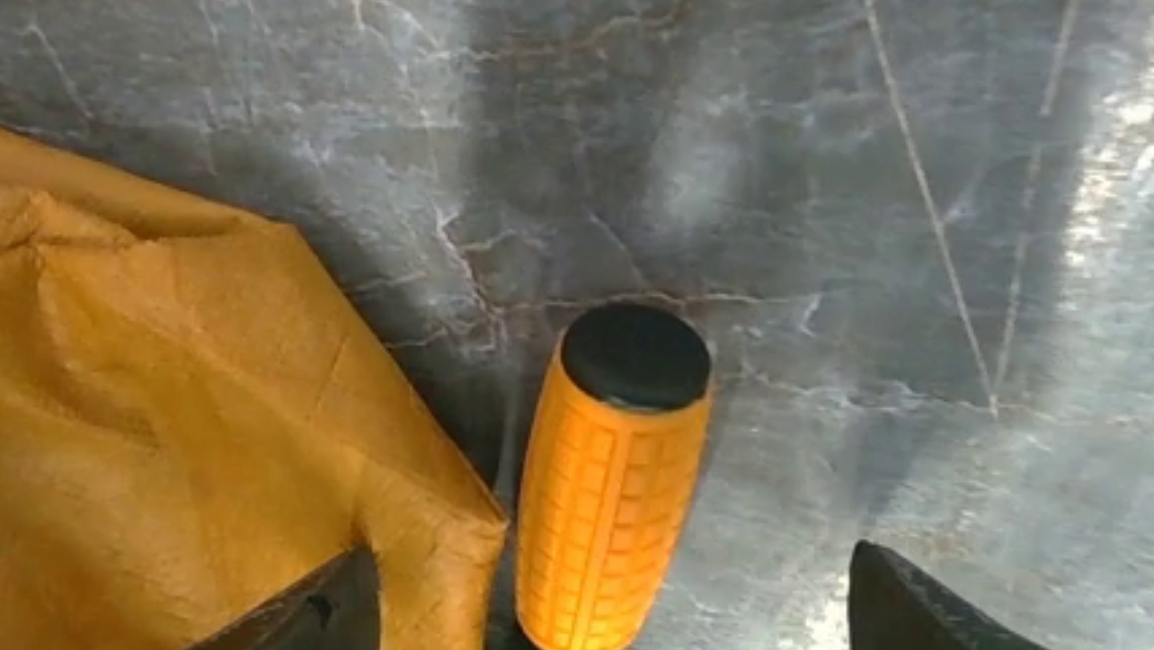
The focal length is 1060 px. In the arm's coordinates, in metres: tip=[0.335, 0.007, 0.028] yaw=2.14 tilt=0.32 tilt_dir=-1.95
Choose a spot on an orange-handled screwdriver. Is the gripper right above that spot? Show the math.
Orange-handled screwdriver: pixel (624, 405)
Going straight down, the gripper lands at: (611, 582)
Gap right in the picture ≈ 0.003 m
Gap up in the picture ≈ 0.034 m
Picture right, in the arm's axes = (cos(yaw), sin(yaw)) = (cos(2.14), sin(2.14)) = (-0.539, 0.842)
Picture up, in the arm's axes = (-sin(yaw), cos(yaw)) = (-0.842, -0.539)
Move = gap right · picture right + gap up · picture up = 0.003 · (-0.539, 0.842) + 0.034 · (-0.842, -0.539) = (-0.030, -0.016) m
Target = tip + move = (0.335, 0.007) + (-0.030, -0.016) = (0.305, -0.009) m
Distance to move = √((-0.030)² + (-0.016)²) = 0.034 m
Lined up (within 0.02 m)? 0.034 ≥ 0.02, so no
